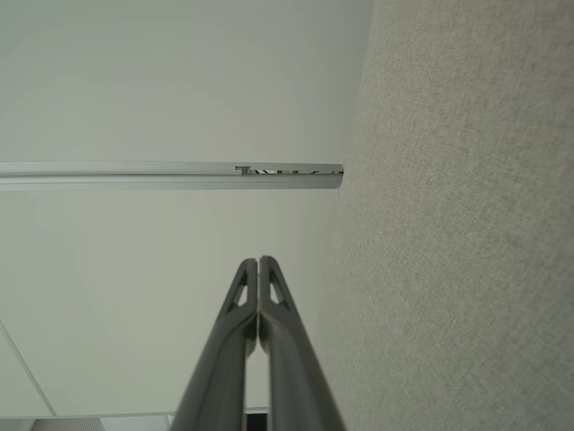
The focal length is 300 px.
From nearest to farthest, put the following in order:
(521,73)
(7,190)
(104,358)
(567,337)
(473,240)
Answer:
(567,337) → (521,73) → (473,240) → (7,190) → (104,358)

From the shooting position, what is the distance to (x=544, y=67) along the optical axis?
14.2 centimetres

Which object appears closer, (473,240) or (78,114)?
(473,240)

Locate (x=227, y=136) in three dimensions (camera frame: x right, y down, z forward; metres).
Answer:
(-0.132, -0.175, 0.645)

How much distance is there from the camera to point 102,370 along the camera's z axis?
85.2 centimetres

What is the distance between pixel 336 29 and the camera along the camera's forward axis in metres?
0.577

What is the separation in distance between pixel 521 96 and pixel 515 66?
1.7 centimetres

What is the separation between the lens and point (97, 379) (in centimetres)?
86.4

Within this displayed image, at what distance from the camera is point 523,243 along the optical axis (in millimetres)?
148

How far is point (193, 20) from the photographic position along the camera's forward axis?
21.22 inches

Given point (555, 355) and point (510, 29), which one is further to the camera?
point (510, 29)

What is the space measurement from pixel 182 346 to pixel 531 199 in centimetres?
92.7

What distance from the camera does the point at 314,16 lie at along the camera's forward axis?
562mm

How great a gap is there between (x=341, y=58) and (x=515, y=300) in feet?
1.884

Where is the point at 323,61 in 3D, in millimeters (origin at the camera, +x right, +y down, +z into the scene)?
(73, -307, 602)

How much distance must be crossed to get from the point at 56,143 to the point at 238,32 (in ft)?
1.473

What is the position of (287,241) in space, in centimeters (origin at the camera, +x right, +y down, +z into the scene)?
(0.1, 6.7, 77.3)

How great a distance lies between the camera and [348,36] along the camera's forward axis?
586mm

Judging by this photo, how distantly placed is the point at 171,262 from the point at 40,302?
378 millimetres

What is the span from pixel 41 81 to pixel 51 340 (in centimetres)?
70.0

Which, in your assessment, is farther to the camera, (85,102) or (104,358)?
(104,358)

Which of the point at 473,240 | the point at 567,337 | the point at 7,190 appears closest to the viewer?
the point at 567,337

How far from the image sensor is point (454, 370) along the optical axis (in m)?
0.187
